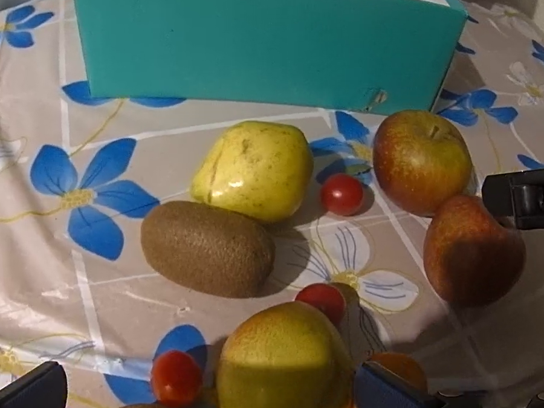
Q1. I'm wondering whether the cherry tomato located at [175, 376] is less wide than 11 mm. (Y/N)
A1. N

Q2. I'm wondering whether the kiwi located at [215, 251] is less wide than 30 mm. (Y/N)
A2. N

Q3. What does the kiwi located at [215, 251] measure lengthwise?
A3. about 68 mm

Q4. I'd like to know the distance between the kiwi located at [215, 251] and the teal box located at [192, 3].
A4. about 173 mm

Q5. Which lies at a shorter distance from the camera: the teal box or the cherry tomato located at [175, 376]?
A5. the cherry tomato

